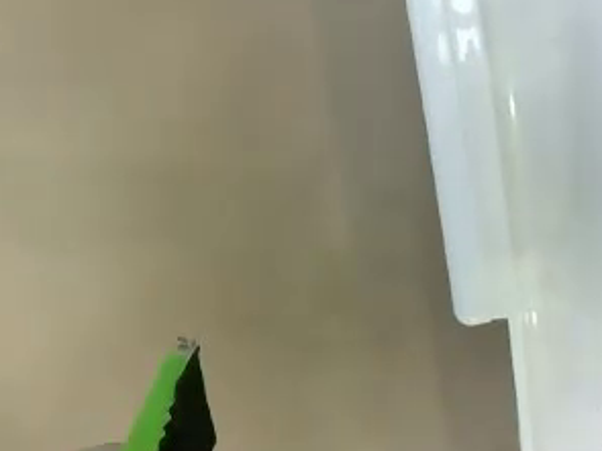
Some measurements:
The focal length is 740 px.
In this picture, how far from the camera is the point at <488, 88> (centimeters)?

19.4cm

In this picture, how far from the camera is the point at <1, 433> (centimeters)?

32.7cm

How much distance lies between the point at <360, 156> and the point at <580, 74>, point to point (centimeters)?

7.4cm

Checking: how far is the point at <580, 74> from my camera right now (centimeters)?

20.1cm

Estimate, in the real 3D scene, the distance from the point at <488, 88> to the point at <188, 160>. Use centimeters.

10.7cm

How far off is the point at <333, 139> from the point at <578, 370> (centimeters)?

11.1cm

Given 10cm, is the point at <333, 139> nearer the camera than that? Write 1 for yes and 0 for no.

0

What's the camera's distance to the point at <360, 156> (centimeters)?

23.4cm

